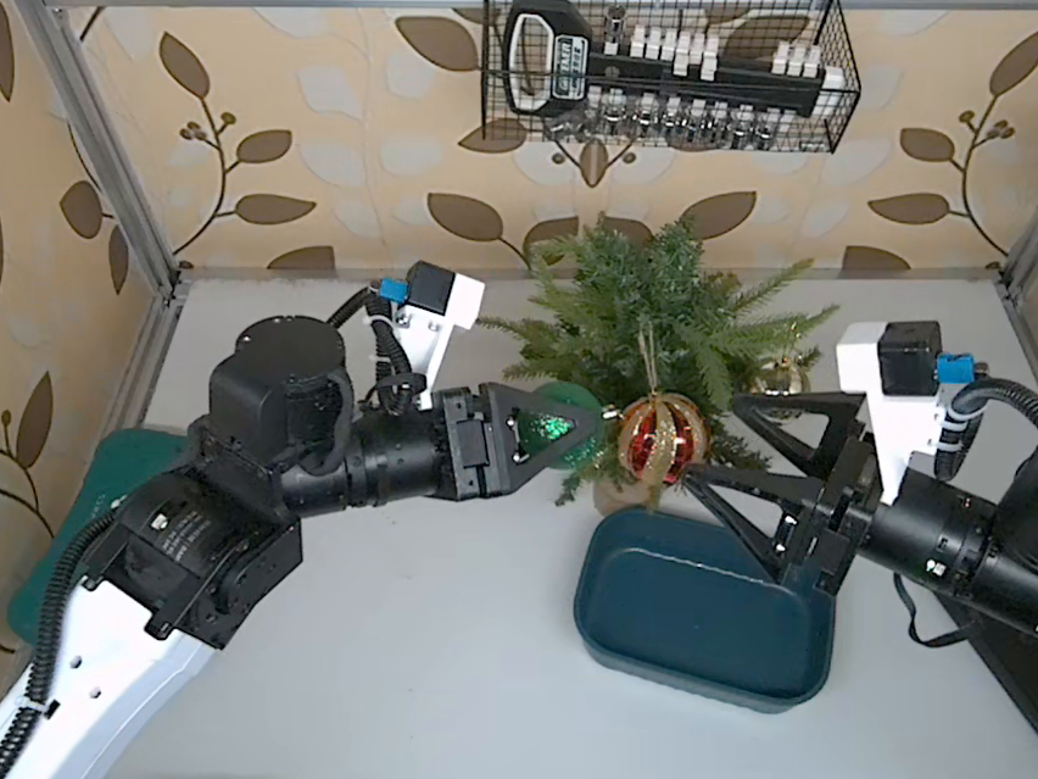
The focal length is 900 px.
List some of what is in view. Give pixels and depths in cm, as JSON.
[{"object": "black socket set holder", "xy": [669, 82], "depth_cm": 84.9}]
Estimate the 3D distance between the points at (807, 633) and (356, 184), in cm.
75.4
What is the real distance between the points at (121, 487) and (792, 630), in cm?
72.5
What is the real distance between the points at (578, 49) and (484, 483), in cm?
49.6
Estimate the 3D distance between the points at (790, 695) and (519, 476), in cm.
43.7
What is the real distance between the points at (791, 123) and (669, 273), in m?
0.28
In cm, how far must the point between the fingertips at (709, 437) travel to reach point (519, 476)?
11.9
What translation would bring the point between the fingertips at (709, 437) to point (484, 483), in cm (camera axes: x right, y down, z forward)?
-13.6, 2.5, -2.1
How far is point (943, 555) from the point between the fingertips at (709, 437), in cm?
14.3
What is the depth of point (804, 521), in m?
0.47
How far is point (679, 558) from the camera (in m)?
0.96
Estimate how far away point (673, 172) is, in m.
1.14
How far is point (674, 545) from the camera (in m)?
0.96
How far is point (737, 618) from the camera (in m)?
0.92
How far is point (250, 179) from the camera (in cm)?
115.4
